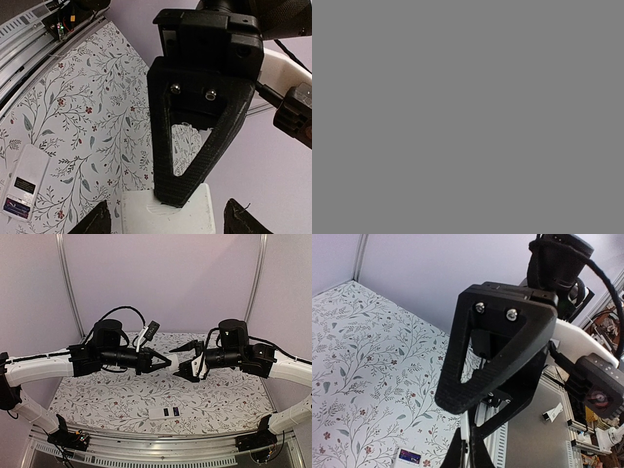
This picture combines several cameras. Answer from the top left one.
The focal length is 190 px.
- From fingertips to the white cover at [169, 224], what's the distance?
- 12 millimeters.
